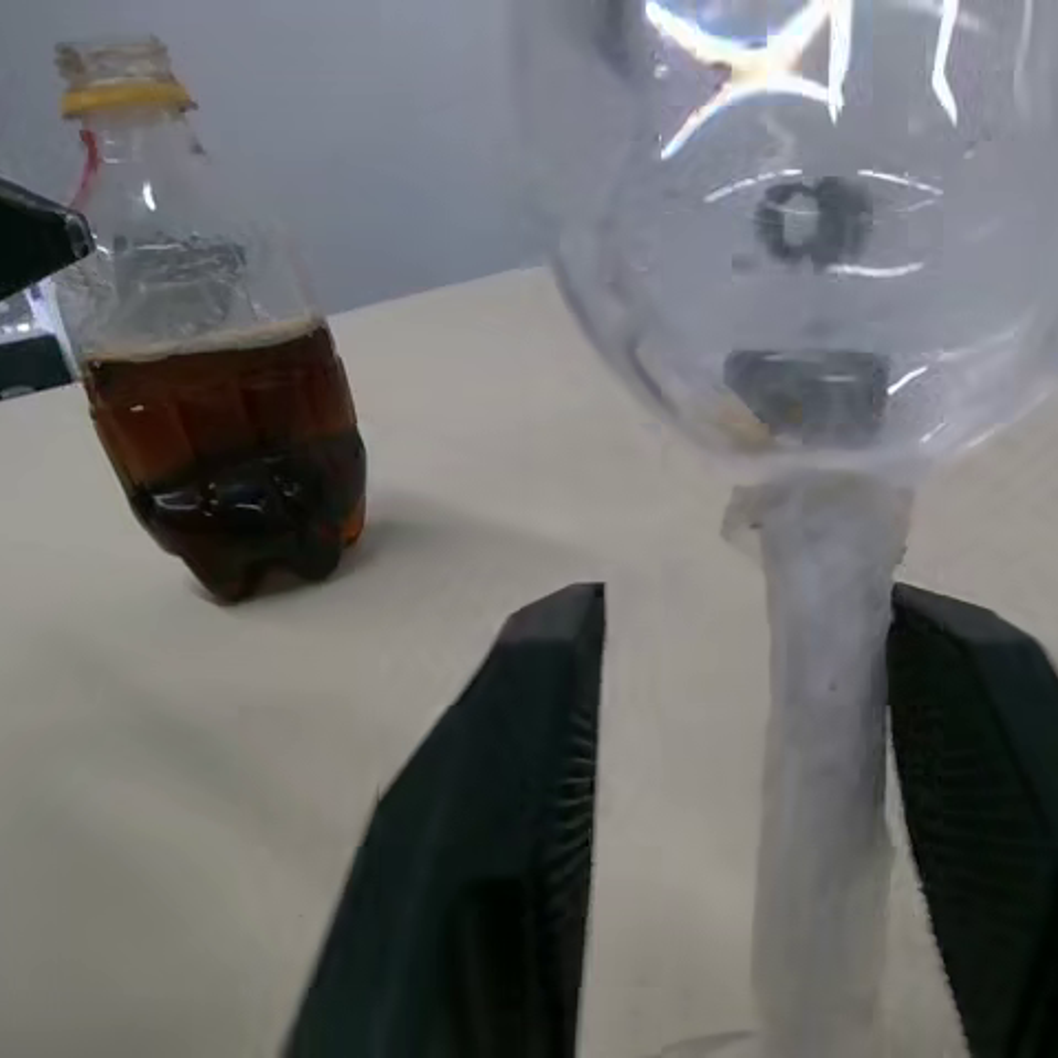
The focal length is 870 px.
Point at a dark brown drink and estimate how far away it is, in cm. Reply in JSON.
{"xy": [232, 441], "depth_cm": 27.7}
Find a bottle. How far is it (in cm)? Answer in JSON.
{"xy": [203, 342], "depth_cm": 26.9}
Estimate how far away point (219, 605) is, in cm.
28.8
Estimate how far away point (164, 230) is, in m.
0.262
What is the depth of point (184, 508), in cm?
27.8
